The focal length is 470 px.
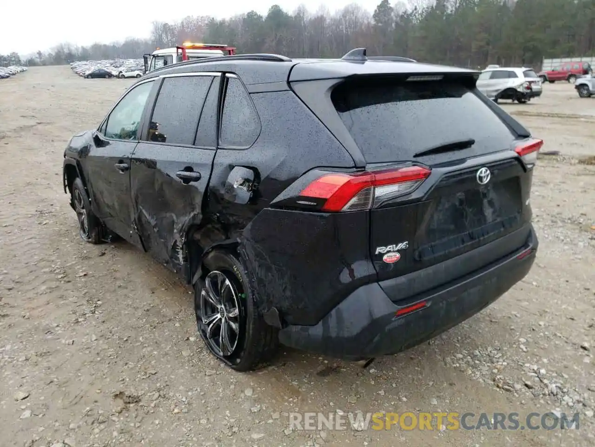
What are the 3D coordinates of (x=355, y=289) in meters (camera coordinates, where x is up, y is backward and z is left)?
(-0.32, -2.24, -0.28)

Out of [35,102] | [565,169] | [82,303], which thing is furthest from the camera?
[35,102]

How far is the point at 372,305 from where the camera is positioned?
2.22 metres

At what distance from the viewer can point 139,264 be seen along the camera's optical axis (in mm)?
4750

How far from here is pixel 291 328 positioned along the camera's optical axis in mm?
2475

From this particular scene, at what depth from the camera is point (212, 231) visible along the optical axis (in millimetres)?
3004

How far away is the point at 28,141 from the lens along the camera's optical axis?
42.3 feet

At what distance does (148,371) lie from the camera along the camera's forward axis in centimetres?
306

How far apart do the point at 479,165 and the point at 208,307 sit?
196 cm

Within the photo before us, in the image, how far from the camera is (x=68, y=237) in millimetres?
5516

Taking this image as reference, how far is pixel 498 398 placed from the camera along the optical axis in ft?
9.00

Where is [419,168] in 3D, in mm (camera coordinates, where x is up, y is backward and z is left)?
(262, -2240, -581)

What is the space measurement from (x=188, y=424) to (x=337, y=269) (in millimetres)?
1256

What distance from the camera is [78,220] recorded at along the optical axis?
5883 millimetres

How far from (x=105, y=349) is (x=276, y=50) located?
72520 mm

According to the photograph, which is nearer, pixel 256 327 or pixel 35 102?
pixel 256 327

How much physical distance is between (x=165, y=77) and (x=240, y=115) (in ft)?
4.08

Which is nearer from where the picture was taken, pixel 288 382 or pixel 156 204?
pixel 288 382

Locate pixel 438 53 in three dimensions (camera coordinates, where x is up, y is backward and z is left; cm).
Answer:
(2579, -7144, -2135)

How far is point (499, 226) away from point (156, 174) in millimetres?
2352

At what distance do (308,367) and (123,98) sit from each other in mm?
3045

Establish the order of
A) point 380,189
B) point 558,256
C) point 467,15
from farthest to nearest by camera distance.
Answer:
point 467,15 > point 558,256 > point 380,189

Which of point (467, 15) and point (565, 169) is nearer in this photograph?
point (565, 169)
